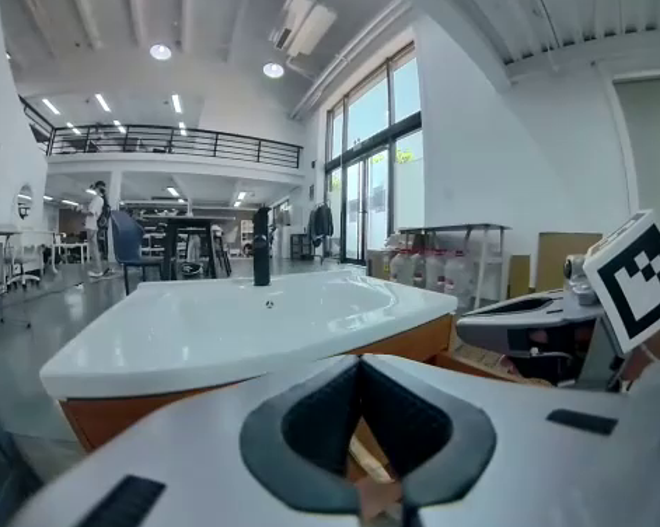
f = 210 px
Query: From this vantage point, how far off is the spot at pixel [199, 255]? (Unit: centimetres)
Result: Roughly 396.6 cm.
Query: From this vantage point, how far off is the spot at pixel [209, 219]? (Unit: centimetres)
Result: Roughly 151.5 cm.
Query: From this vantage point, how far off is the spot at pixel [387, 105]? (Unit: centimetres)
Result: Roughly 345.5 cm.
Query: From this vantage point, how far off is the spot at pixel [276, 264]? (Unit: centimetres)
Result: Roughly 493.4 cm.
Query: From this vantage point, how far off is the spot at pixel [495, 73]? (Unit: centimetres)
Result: Roughly 127.8 cm.
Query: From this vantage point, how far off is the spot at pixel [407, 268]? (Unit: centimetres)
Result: Roughly 215.3 cm.
